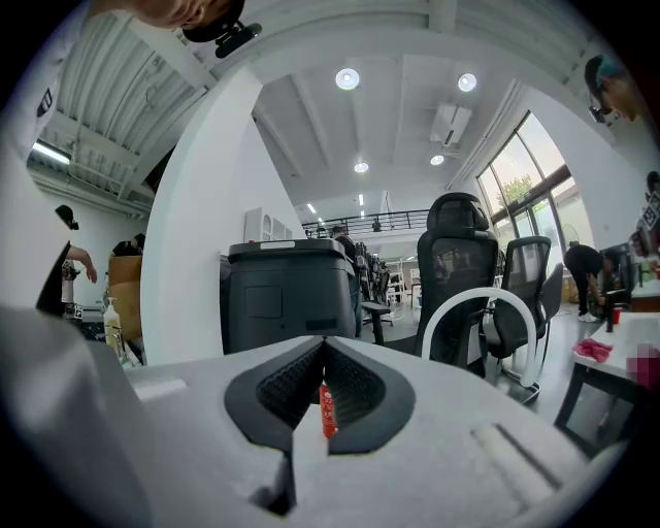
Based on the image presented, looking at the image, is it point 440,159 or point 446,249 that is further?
point 440,159

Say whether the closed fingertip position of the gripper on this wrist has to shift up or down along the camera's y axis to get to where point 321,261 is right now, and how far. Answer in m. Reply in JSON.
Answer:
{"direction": "up", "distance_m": 0.059}

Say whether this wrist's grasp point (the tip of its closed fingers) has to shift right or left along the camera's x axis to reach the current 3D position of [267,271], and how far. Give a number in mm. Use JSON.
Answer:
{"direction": "left", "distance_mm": 221}

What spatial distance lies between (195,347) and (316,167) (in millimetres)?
6151

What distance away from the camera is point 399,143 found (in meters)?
3.82

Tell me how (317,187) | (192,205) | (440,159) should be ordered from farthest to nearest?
1. (317,187)
2. (440,159)
3. (192,205)

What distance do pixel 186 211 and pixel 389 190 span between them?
6.17 meters

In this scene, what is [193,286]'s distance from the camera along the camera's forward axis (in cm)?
43.3

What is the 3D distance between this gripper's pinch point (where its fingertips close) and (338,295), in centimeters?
50.0

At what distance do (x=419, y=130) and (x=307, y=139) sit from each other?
3.32m

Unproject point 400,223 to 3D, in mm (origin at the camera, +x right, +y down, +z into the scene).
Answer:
(2646, -1415, 5181)

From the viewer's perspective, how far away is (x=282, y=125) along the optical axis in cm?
359.5

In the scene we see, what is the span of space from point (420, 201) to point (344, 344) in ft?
20.63

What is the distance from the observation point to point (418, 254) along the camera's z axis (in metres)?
0.47

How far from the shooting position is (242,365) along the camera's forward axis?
6.5 cm

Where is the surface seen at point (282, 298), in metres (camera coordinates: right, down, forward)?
(-0.167, 0.134, 0.567)

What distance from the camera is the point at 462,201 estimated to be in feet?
1.51

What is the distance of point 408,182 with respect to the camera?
496.1 cm

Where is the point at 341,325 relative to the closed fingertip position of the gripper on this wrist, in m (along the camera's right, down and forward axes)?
(0.066, 0.188, 0.469)

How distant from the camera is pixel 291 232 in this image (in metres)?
2.71

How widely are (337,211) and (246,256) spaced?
6.09 meters

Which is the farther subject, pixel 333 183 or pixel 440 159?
pixel 333 183

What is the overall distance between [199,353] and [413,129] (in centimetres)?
571.7

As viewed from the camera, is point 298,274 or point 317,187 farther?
point 317,187

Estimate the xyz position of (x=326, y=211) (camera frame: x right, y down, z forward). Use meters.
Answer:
(-0.004, -2.130, 6.343)

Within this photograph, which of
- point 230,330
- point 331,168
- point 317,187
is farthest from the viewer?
point 317,187

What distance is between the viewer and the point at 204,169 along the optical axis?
0.46 meters
